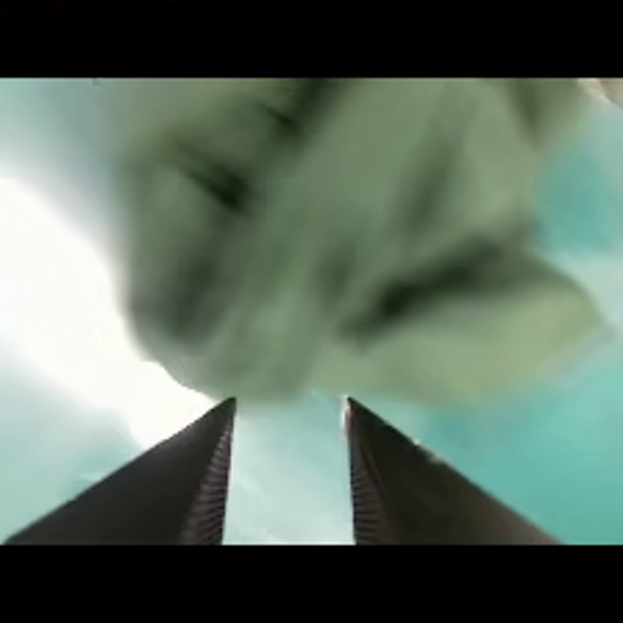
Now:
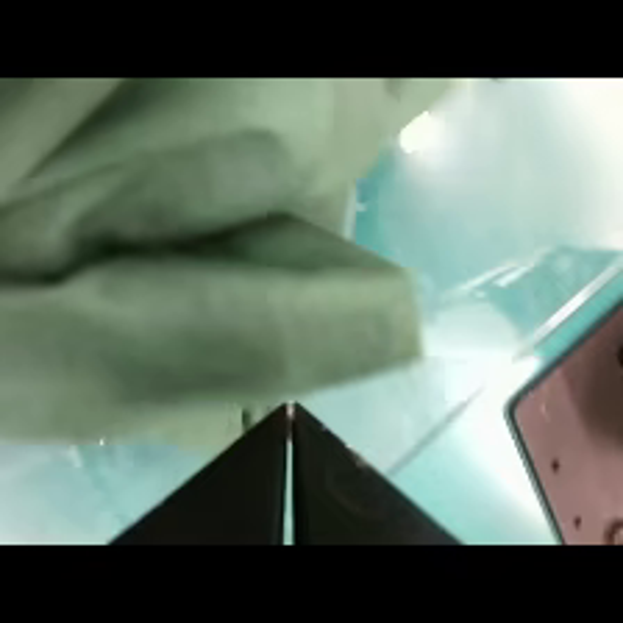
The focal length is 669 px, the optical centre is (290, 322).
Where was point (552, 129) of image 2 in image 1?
out of view
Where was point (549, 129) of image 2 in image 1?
out of view
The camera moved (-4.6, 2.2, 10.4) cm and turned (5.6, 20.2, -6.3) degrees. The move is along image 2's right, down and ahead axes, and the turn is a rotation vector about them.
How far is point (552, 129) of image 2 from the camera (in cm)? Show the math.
Match in image 1: out of view, so can't triangulate
Depth by eye ≈ 29.9 cm
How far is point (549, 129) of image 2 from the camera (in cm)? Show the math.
Match in image 1: out of view, so can't triangulate
Depth by eye ≈ 29.8 cm
